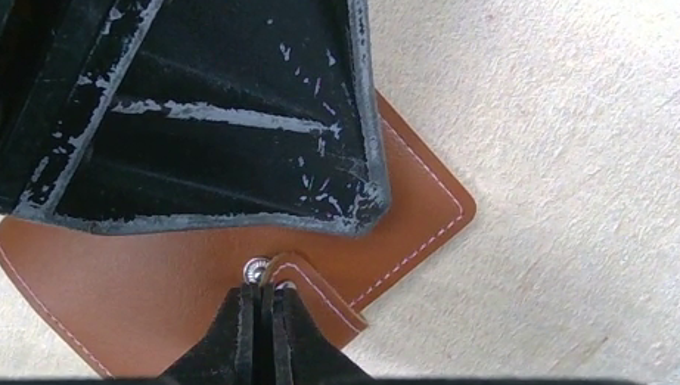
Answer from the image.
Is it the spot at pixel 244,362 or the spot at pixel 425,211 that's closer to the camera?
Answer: the spot at pixel 244,362
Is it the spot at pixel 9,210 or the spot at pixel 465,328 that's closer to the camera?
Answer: the spot at pixel 9,210
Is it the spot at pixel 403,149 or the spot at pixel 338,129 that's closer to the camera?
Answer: the spot at pixel 338,129
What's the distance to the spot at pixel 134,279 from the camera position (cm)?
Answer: 17.0 cm
